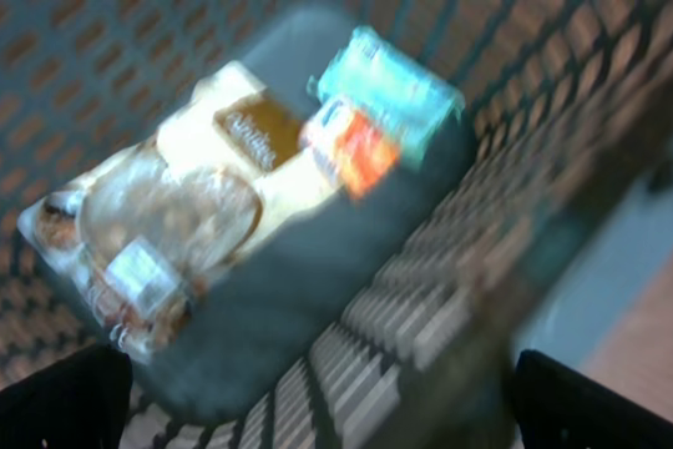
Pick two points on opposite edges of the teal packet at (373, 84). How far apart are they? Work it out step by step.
Physical size ≈ 10.9 cm
Edges: (336, 56), (436, 130)
Apparent size = √((436 − 336)² + (130 − 56)²) = 124 px
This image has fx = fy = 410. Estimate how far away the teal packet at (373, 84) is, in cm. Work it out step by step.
Distance from the camera = focal length × physical size / apparent size = 410 × 10.9 / 124 = 36.0 cm
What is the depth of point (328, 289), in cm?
33.8
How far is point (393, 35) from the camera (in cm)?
33.8
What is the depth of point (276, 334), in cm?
33.1
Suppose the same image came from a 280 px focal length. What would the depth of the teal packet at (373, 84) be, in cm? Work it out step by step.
Distance from the camera = focal length × physical size / apparent size = 280 × 10.9 / 124 = 24.6 cm
